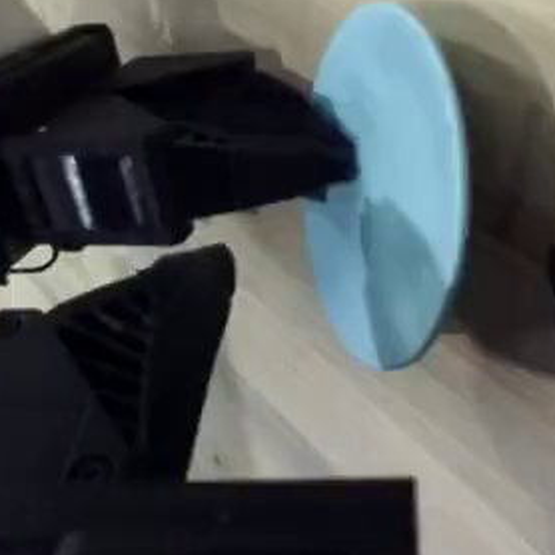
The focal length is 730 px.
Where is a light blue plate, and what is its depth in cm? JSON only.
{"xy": [388, 220], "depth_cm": 23.6}
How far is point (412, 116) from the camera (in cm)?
21.6
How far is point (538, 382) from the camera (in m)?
0.230
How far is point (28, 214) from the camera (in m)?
0.237
